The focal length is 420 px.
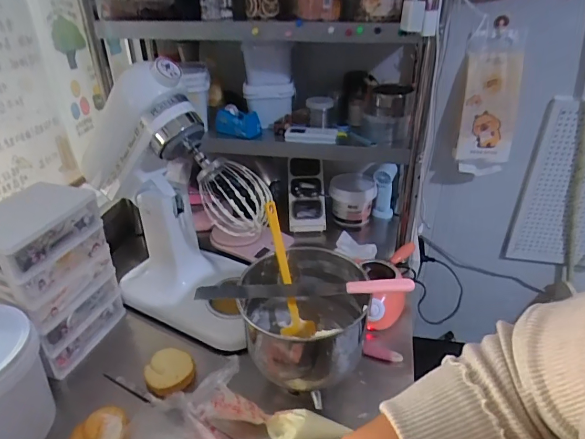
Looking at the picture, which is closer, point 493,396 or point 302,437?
point 493,396

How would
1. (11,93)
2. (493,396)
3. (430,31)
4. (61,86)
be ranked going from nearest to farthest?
(493,396), (430,31), (11,93), (61,86)

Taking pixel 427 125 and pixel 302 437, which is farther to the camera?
pixel 427 125

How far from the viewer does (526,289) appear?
130.5 centimetres

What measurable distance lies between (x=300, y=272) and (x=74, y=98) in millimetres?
711

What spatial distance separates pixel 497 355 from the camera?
0.39m

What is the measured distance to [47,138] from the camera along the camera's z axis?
3.129 feet

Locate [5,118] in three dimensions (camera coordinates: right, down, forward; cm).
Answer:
(-57.4, -20.1, 83.7)

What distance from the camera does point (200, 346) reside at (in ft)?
2.83

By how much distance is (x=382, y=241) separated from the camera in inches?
49.70

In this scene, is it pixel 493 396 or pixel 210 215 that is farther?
pixel 210 215

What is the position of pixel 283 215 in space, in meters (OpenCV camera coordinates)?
(-0.024, -0.011, 1.156)

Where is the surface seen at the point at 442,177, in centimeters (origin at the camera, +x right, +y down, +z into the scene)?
(43.6, -12.3, 121.7)

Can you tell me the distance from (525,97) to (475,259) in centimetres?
49.5

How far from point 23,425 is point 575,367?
74.6 cm

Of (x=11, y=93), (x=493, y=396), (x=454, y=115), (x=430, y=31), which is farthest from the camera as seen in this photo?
(x=454, y=115)

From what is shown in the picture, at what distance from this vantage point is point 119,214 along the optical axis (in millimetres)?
1114

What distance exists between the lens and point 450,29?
2.649 ft

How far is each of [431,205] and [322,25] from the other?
63.2cm

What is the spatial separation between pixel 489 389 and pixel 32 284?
0.69m

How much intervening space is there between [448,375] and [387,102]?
0.64 meters

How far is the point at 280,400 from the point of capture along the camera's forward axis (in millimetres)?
800

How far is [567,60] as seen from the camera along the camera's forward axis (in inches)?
38.92
